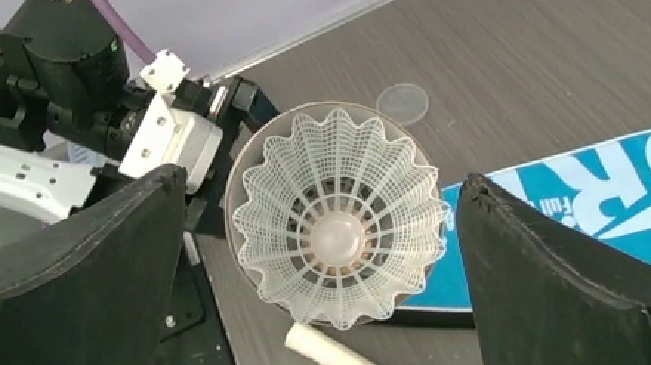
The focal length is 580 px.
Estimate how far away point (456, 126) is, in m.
0.699
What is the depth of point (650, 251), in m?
0.544
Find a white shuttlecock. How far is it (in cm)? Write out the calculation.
Pixel: (335, 234)
Edges: (270, 136), (402, 299)
Size in pixels = √((402 − 270)² + (299 − 136)²) = 210 px
True size ≈ 6.4 cm
Depth = focal length × true size / size in pixels = 580 × 6.4 / 210 = 17.7 cm
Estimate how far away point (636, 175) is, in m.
0.593
